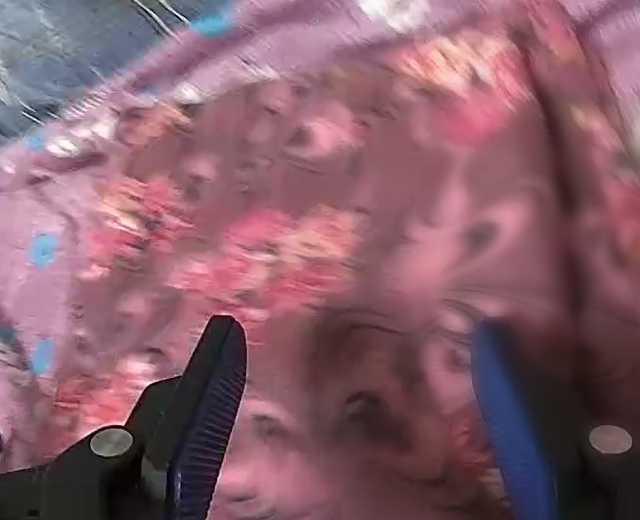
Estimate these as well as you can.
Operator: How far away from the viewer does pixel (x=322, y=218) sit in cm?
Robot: Around 18.5 cm
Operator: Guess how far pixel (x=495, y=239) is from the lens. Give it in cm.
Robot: Around 14.2 cm
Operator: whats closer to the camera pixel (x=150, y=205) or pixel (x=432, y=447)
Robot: Pixel (x=432, y=447)
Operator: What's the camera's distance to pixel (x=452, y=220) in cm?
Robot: Around 15.2 cm
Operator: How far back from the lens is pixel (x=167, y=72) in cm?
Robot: Around 29.1 cm
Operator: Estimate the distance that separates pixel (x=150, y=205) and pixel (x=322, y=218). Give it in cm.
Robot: Around 9.3 cm
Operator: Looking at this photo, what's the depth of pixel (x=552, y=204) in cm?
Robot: Around 13.9 cm
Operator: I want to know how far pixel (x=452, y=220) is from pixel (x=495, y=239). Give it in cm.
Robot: Around 1.4 cm
